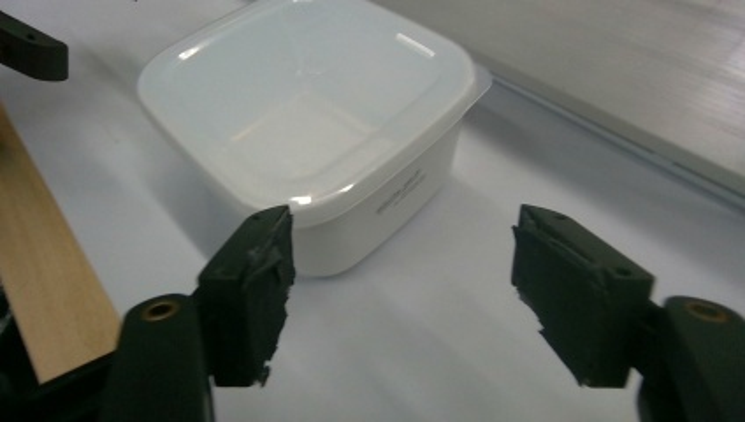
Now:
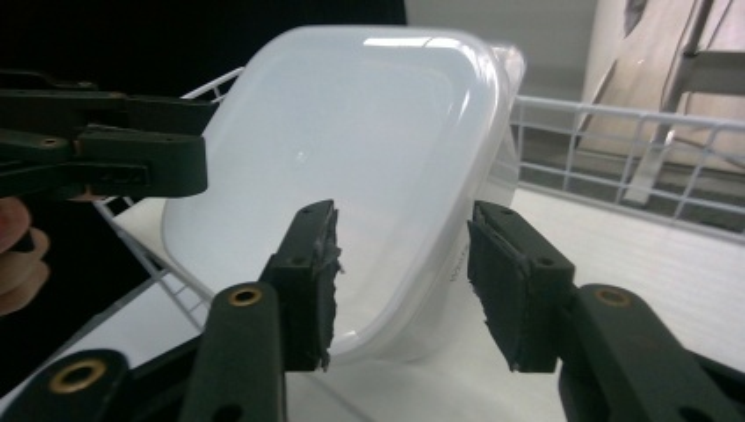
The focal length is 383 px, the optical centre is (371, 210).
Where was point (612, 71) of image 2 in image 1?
out of view
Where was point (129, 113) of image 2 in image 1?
moved
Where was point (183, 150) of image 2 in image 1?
moved
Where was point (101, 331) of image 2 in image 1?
out of view
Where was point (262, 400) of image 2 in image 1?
on the gripper
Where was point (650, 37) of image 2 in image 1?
out of view
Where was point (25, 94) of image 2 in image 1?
out of view
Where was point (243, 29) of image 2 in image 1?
out of view
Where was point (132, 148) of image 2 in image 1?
moved
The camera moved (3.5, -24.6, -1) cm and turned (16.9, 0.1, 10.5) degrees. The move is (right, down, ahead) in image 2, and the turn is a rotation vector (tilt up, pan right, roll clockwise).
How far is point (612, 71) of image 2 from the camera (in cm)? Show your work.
Match in image 1: out of view, so can't triangulate
Estimated depth ≈ 197.6 cm
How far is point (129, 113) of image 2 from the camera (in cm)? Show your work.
Match in image 1: it moved, so can't triangulate
Estimated depth ≈ 18.3 cm
